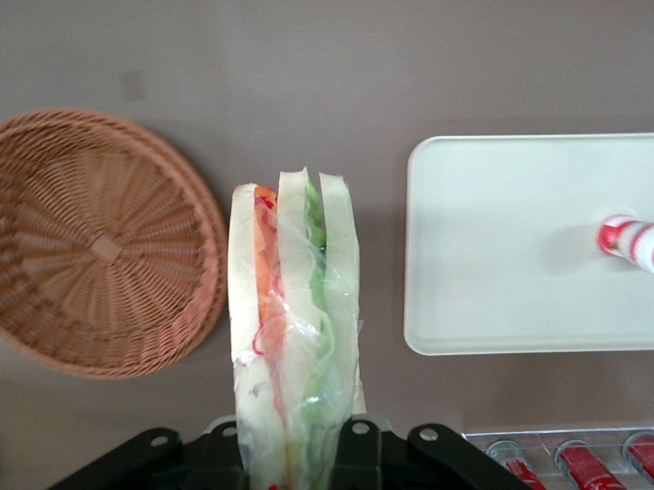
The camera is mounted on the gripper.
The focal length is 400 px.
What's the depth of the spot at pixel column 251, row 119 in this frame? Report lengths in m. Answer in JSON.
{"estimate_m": 0.43}
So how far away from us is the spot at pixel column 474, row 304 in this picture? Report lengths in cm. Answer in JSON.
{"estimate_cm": 49}
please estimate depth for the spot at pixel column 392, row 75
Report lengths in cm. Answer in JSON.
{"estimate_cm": 42}
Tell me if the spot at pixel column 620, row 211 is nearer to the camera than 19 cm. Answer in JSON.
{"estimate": false}
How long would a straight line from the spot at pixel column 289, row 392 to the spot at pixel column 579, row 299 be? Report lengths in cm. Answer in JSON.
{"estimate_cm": 49}
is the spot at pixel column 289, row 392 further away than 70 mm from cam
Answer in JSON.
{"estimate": true}
